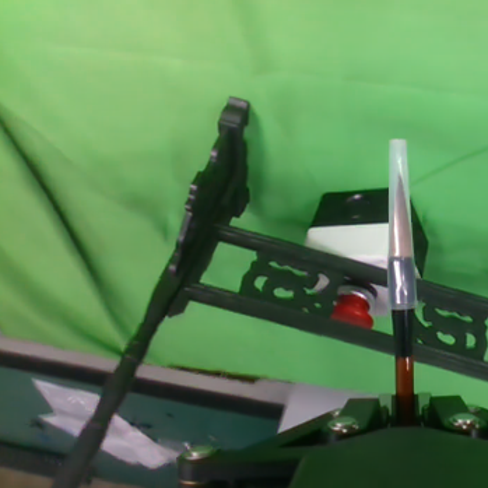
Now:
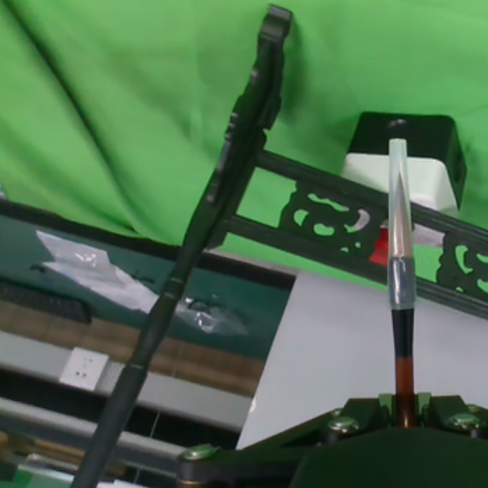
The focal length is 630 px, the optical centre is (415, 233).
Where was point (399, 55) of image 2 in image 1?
[347, 132]
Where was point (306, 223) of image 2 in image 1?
[266, 287]
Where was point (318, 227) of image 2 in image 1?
[278, 290]
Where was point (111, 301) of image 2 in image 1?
[109, 455]
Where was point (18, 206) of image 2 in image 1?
[18, 356]
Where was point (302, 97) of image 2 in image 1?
[266, 184]
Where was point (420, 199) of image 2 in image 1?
[379, 260]
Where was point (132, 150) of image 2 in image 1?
[117, 263]
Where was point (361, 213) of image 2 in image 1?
[320, 276]
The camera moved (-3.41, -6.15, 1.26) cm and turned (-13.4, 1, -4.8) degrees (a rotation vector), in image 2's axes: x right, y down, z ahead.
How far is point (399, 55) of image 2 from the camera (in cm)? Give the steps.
Same point in image 1: (347, 132)
Lens distortion: small
Corrected for the turn = (347, 132) rotated by (13.4, -1, 4.8) degrees = (346, -35)
Disparity in y = -35 - 55 = -90 px
Pixels from centre = -35 - 233 = -268 px
Depth = (focal length · move down - pixels from centre · move ahead) / disparity = (630 · (-6.15) - (-268) · 1.26) / (-90) = (-3874.5 - (-337.68)) / (-90) = -3536.82 / (-90) = 39.3 cm
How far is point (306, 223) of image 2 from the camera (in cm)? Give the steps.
Same point in image 1: (266, 287)
Lens distortion: small
Corrected for the turn = (266, 287) rotated by (13.4, -1, 4.8) degrees = (255, 126)
Disparity in y = 126 - 223 = -97 px
Pixels from centre = 126 - 233 = -107 px
Depth = (focal length · move down - pixels from centre · move ahead) / disparity = (630 · (-6.15) - (-107) · 1.26) / (-97) = (-3874.5 - (-134.82)) / (-97) = -3739.68 / (-97) = 38.6 cm
